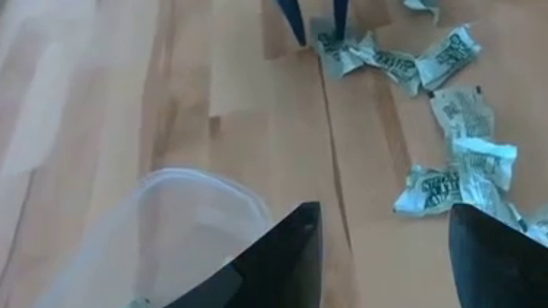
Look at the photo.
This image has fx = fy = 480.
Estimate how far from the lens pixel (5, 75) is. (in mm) 473
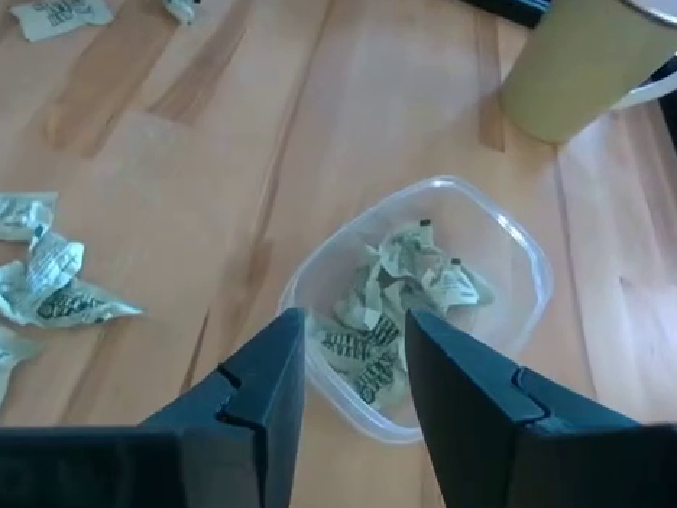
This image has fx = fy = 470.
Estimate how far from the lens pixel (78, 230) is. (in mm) 235
